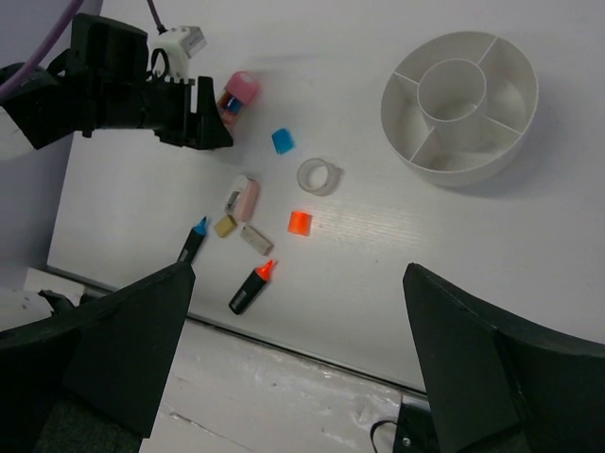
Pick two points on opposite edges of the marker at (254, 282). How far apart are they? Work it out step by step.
Actual size ≈ 9.7 cm
Endpoints: (233, 311), (272, 260)
Size in pixels = √((272 − 233)² + (311 − 260)²) = 64 px
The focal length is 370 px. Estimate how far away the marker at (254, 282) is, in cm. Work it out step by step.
Distance from the camera = focal length × actual size ÷ size in pixels = 370 × 9.7 ÷ 64 = 56.1 cm
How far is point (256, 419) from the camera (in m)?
0.525
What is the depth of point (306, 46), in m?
0.556
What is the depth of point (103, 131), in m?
0.743
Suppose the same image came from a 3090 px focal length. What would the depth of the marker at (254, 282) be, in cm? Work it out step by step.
Distance from the camera = focal length × actual size ÷ size in pixels = 3090 × 9.7 ÷ 64 = 468.3 cm
